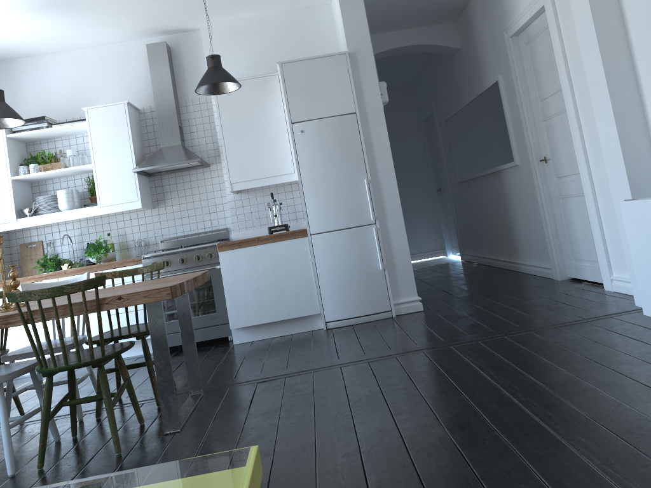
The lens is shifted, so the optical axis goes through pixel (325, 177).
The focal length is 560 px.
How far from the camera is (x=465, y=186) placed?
7.76 meters

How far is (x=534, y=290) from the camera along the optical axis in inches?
195

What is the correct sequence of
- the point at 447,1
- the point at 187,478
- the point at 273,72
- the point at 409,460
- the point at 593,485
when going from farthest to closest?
1. the point at 187,478
2. the point at 447,1
3. the point at 273,72
4. the point at 409,460
5. the point at 593,485

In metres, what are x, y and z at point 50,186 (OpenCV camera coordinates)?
(-2.78, 0.09, 5.65)

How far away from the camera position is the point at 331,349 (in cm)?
400

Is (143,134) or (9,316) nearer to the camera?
(9,316)

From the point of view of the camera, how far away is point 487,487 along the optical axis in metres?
1.72

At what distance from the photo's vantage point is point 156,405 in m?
3.30

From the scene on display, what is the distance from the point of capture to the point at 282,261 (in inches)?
190

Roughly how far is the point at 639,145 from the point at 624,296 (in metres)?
1.19

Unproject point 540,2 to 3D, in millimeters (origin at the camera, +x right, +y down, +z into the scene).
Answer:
(1787, -1450, 4650)

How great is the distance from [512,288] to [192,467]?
154 inches

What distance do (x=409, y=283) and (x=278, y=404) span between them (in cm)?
222

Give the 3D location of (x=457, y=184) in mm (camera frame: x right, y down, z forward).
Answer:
(1923, 106, 8159)

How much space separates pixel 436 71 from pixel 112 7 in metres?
4.81

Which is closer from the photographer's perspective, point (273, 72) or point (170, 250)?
point (170, 250)

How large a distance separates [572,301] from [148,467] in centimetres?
448

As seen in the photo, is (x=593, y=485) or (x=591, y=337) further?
(x=591, y=337)

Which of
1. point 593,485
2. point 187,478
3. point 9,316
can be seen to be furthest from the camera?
point 187,478

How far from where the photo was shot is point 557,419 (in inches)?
84.1

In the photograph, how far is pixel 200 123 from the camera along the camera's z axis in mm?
5755

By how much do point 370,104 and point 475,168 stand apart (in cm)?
262

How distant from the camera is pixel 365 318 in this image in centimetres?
478
